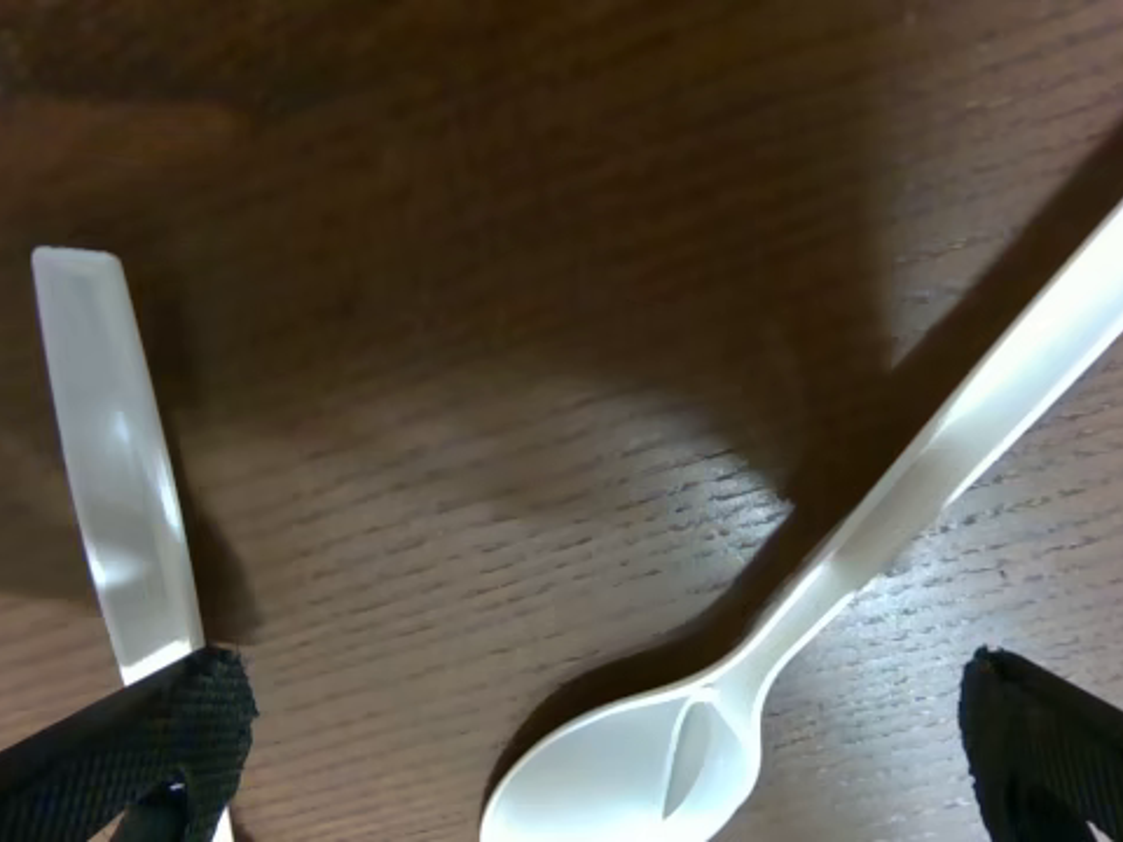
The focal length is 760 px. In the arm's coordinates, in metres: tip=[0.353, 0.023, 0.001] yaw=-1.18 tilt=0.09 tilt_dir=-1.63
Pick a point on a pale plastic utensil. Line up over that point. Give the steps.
Pale plastic utensil: pixel (115, 457)
Spot straight below the gripper: (584, 619)
Error right in the image ≈ -0.053 m
Error up in the image ≈ 0.031 m
Image right, in the arm's axes = (cos(yaw), sin(yaw)) = (cos(-1.18), sin(-1.18)) = (0.381, -0.925)
Image up, in the arm's axes = (-sin(yaw), cos(yaw)) = (0.925, 0.381)
Move = error right × image right + error up × image up = -0.053 × (0.381, -0.925) + 0.031 × (0.925, 0.381) = (0.008, 0.061) m
Target = tip + move = (0.353, 0.023) + (0.008, 0.061) = (0.361, 0.084) m
Length of the move = √(0.008² + 0.061²) = 0.062 m
Lined up before moving (within 0.02 m)? 0.062 ≥ 0.02, so no
